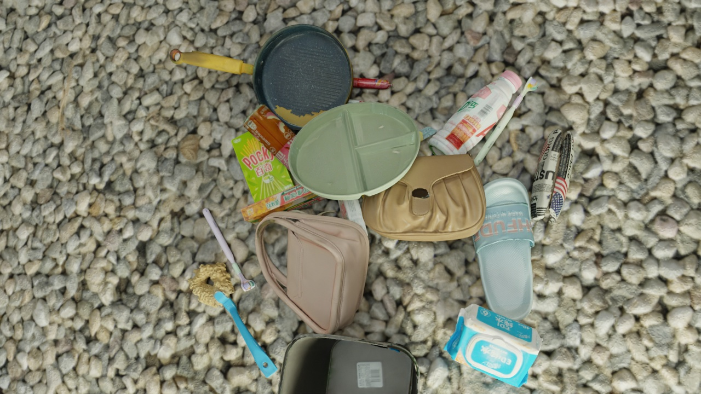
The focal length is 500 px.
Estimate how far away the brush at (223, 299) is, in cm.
93.1
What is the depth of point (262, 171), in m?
0.974
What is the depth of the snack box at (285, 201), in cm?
93.7
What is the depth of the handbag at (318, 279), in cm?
88.4
